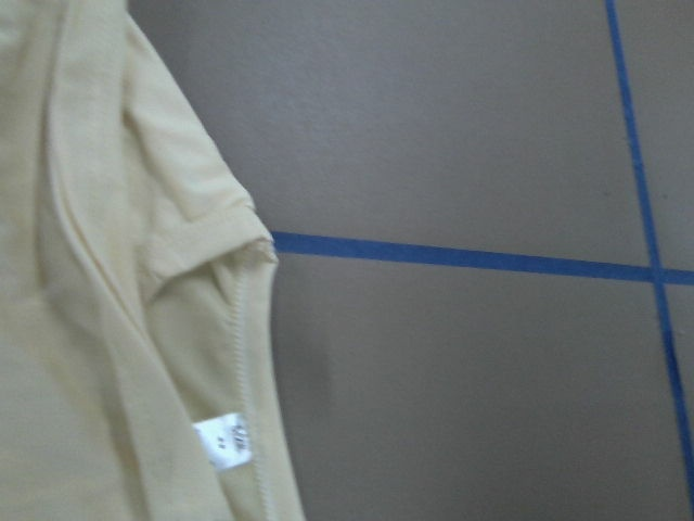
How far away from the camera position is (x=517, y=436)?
26.0cm

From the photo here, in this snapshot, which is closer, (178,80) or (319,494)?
(319,494)

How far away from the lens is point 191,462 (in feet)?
0.64

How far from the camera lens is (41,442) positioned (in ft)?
0.58

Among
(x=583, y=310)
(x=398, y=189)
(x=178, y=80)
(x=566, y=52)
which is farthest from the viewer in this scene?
(x=566, y=52)

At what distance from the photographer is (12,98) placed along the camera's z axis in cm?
19.8

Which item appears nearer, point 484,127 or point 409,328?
point 409,328

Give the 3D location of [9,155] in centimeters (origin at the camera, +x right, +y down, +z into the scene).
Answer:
(-13.2, -4.0, 19.4)

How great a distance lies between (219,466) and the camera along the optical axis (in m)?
0.20

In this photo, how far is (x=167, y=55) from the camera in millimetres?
243

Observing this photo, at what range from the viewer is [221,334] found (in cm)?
20.9

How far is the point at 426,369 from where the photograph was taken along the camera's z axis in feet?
0.82

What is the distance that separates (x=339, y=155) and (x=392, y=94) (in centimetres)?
5.2

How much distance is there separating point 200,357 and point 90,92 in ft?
0.39

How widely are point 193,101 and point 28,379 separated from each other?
140mm

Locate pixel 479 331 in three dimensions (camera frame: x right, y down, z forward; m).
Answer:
(0.070, 0.039, 0.267)

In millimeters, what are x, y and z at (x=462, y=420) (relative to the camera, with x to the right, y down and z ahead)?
(57, 81, 252)

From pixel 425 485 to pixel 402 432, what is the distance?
0.087 feet

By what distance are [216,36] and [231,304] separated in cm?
13.9

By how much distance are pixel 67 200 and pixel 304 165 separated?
10.8 cm

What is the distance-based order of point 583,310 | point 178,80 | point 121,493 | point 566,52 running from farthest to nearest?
1. point 566,52
2. point 583,310
3. point 178,80
4. point 121,493

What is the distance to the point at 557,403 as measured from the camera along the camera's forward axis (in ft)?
0.90

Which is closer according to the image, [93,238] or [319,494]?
[93,238]
